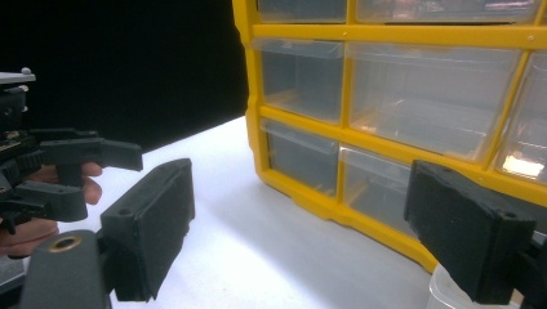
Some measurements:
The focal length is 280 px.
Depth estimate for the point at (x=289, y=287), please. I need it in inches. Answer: Close to 10 in.
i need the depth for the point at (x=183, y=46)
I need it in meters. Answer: Estimated at 0.53 m.
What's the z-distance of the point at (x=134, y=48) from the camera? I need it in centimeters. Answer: Around 48 cm.
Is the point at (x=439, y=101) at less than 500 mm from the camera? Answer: yep
